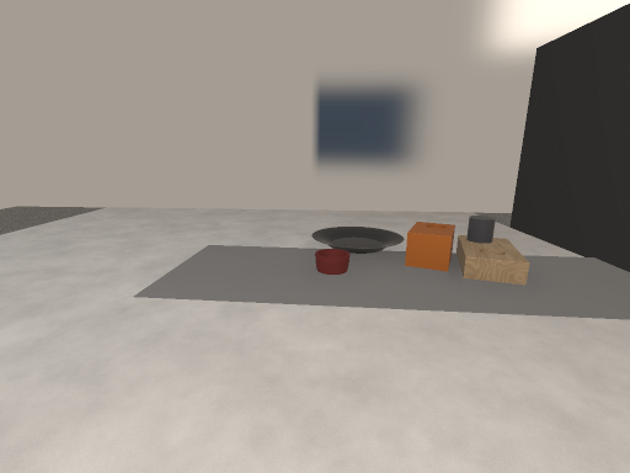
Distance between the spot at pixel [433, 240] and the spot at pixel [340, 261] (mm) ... 131
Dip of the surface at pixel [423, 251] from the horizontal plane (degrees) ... 90
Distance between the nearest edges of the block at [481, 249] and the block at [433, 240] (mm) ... 8
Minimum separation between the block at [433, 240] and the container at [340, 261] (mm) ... 82
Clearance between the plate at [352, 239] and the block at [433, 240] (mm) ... 17
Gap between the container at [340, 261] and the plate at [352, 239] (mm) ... 32
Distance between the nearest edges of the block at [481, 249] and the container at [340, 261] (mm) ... 145
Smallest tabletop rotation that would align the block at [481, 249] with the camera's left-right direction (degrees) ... 72
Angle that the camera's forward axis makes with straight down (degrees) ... 76
